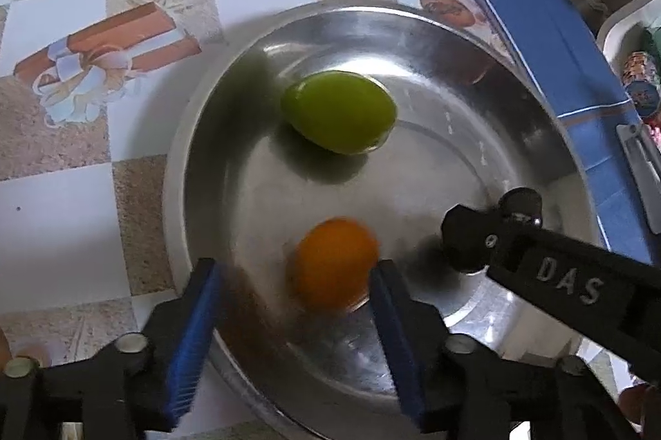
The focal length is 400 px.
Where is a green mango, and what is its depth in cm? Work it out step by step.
Pixel: (347, 113)
Edge pixels: (291, 85), (388, 134)
Size in the image = √((388 - 291)² + (134 - 85)²) = 109 px
Actual size ≈ 5.0 cm
Distance = focal length × actual size / size in the image = 400 × 5.0 / 109 = 18.3 cm
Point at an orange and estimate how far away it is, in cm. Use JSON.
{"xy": [333, 261], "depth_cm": 13.6}
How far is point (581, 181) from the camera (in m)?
0.19
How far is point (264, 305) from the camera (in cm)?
15.5
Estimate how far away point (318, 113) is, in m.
0.17
